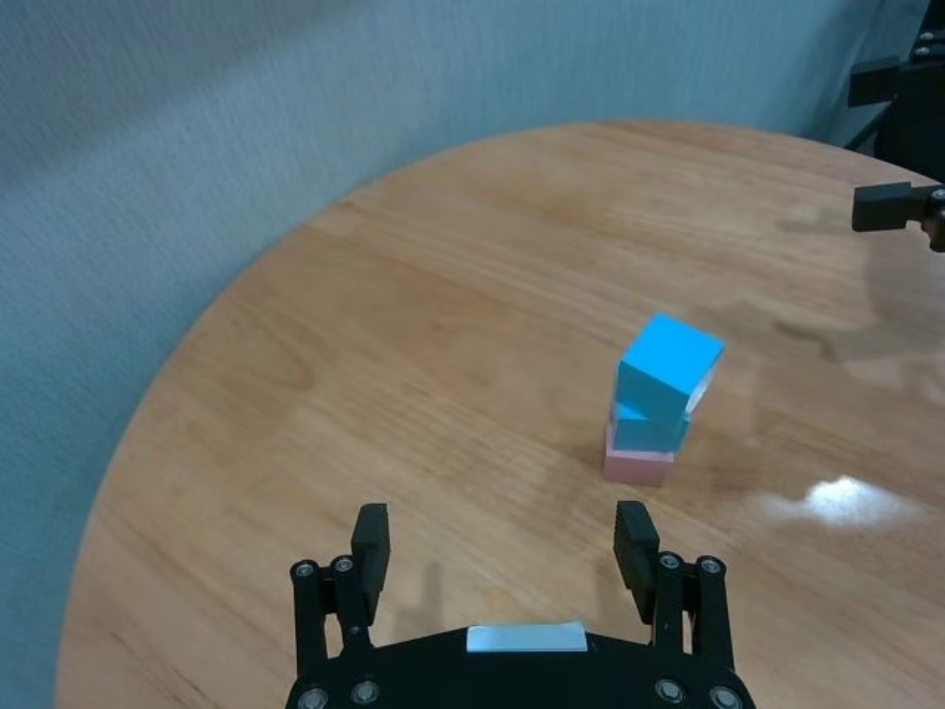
Operator: Q: distance between the blue block at <665, 372> and the pale pink block at <625, 466> in centimeters?
Robot: roughly 7.0 cm
Operator: For my lab report, what is the width of the blue block at <665, 372> in centimeters?
Robot: 3.3 cm, roughly.
Operator: Compare the blue block at <665, 372> with the pale pink block at <625, 466>: which one is closer to the camera?
Robot: The blue block is closest.
